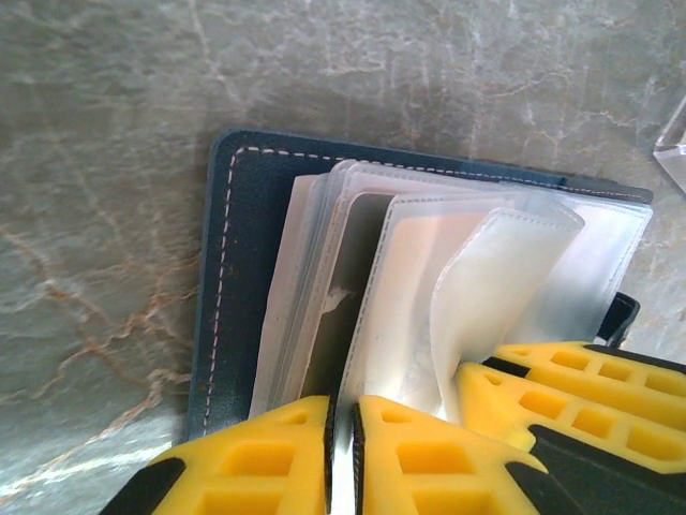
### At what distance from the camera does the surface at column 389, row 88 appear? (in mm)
Approx. 87 millimetres

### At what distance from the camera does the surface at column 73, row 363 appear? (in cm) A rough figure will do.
Approx. 8 centimetres

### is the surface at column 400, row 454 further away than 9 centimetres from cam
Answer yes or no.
No

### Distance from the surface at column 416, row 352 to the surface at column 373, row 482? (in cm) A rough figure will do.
Approx. 5 centimetres

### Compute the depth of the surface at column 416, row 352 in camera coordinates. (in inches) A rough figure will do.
Approx. 4 inches

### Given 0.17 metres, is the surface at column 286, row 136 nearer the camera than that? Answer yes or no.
Yes

